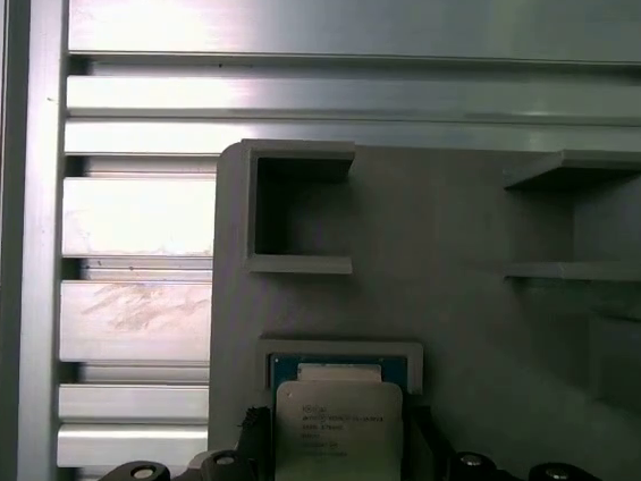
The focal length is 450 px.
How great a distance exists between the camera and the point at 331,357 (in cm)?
15.3

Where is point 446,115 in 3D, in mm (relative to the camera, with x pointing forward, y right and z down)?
(178, 49, -49)

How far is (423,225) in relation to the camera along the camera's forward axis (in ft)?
0.553

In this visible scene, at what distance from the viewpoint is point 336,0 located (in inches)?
6.96

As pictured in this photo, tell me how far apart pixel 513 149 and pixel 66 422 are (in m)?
0.203

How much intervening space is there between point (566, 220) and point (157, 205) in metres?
0.155

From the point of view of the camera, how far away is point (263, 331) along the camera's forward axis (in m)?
0.164

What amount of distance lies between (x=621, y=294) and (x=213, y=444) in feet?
0.531

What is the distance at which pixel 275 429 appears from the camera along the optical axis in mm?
147

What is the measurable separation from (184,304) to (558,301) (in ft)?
0.462

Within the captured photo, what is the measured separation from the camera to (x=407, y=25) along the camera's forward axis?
0.177 meters

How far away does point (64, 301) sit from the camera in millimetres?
169

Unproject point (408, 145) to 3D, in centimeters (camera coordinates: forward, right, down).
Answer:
(17.6, 3.4, -3.7)

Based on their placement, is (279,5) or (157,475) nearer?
(157,475)

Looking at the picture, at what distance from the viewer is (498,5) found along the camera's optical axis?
7.05 inches

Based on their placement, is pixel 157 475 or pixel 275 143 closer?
pixel 157 475

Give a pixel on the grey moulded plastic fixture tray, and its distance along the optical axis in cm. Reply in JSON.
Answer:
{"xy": [465, 310], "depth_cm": 16.8}

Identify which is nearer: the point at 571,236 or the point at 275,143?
the point at 275,143

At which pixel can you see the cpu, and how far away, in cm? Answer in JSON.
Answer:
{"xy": [337, 436], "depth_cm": 14.8}
